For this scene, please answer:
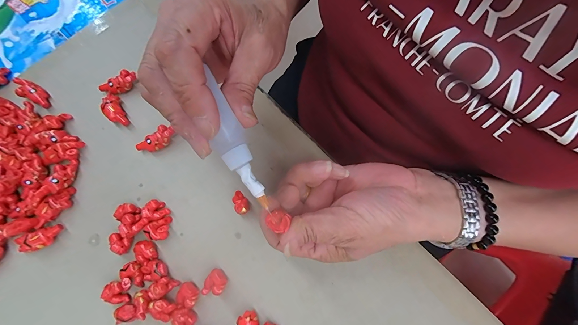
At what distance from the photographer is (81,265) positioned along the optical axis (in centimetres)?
24.7

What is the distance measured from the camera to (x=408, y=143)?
0.240 meters

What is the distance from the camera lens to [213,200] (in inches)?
10.25

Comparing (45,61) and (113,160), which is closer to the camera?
(113,160)

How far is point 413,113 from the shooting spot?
0.214 m

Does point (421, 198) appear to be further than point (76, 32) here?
No

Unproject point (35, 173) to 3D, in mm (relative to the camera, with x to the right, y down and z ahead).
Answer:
(-241, 10, 255)

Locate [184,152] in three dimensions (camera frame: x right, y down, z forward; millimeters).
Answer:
(-106, -10, 270)

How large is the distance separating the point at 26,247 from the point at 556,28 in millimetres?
412

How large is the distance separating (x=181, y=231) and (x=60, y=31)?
0.278m

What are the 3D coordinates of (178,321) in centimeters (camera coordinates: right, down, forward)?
(-9.1, 13.0, 21.9)

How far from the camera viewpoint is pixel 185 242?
247 millimetres

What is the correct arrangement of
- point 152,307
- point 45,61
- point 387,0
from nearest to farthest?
1. point 387,0
2. point 152,307
3. point 45,61

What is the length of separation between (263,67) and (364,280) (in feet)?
0.640

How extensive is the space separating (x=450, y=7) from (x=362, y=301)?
9.10 inches

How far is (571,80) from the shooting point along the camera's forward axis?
0.483ft

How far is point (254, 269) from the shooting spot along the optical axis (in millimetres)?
242

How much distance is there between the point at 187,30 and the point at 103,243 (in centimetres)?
22.1

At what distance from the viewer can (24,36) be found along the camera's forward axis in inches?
12.22

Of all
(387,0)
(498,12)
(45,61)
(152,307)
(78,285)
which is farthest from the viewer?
(45,61)

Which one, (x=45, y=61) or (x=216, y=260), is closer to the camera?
(x=216, y=260)

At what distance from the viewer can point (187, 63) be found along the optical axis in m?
0.131

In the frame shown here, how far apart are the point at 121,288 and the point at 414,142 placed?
283 mm
